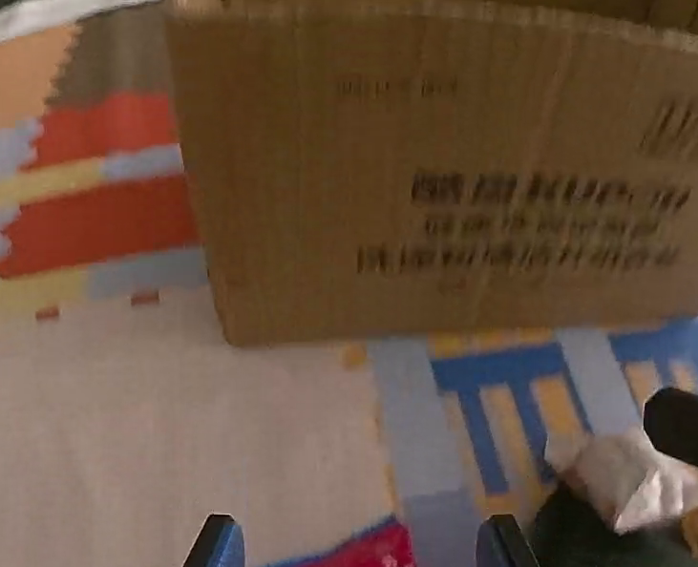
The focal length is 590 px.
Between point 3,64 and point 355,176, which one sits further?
point 3,64

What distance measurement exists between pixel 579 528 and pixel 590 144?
12.8 centimetres

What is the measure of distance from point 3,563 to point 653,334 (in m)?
0.303

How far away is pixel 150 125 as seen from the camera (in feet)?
1.125

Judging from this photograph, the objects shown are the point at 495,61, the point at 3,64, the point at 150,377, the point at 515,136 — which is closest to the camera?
the point at 495,61

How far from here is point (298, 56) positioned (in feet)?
0.447

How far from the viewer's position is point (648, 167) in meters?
0.171

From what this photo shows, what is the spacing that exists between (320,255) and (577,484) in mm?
123

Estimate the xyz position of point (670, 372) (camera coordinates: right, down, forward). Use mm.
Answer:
(150, 37, 242)

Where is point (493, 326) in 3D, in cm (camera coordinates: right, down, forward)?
(6.2, 1.8, 24.7)

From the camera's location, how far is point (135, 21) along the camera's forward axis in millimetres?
446

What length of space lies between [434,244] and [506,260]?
0.030 meters

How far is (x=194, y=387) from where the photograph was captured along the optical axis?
230mm

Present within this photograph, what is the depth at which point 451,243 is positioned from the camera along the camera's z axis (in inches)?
7.83

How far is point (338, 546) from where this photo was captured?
7.50 inches

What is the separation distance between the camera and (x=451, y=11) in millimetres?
130

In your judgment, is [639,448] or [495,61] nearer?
[495,61]
